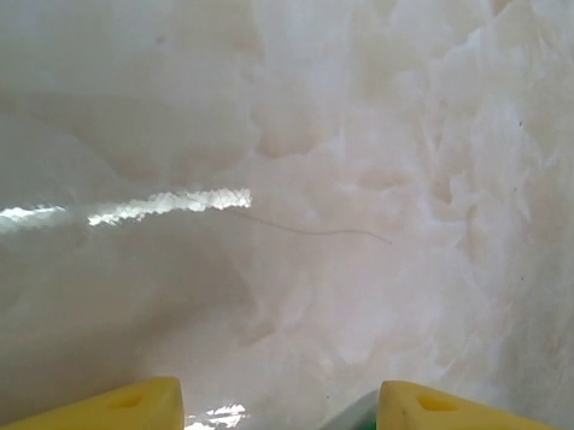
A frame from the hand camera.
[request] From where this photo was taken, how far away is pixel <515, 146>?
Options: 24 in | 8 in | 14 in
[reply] 8 in
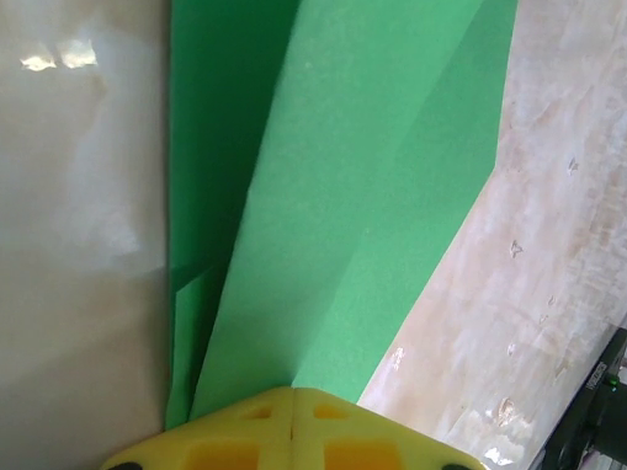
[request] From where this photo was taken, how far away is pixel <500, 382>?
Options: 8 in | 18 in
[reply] 8 in
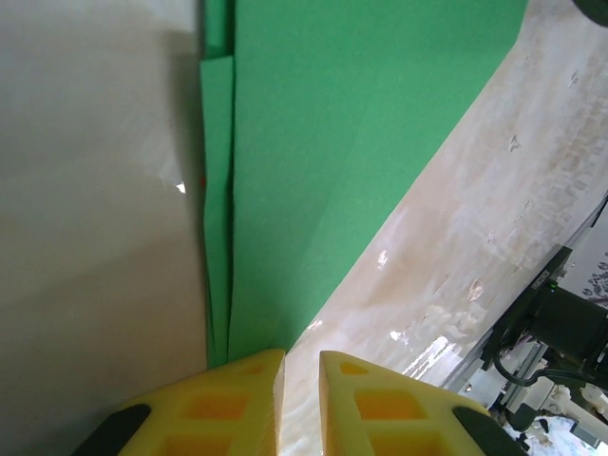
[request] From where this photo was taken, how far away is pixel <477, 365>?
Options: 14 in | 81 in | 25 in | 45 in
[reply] 14 in
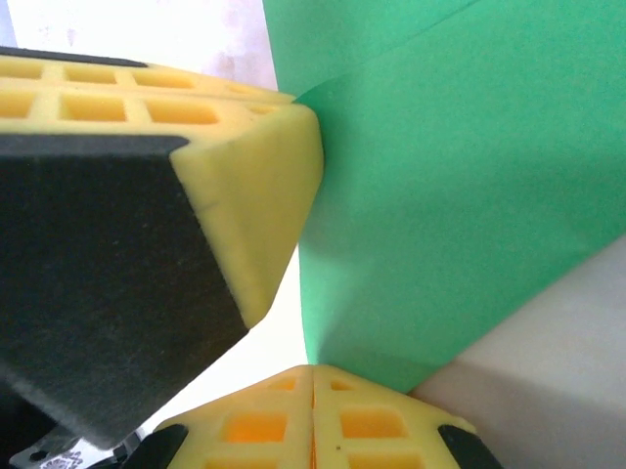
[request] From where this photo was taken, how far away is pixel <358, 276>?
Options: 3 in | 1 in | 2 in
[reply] 3 in
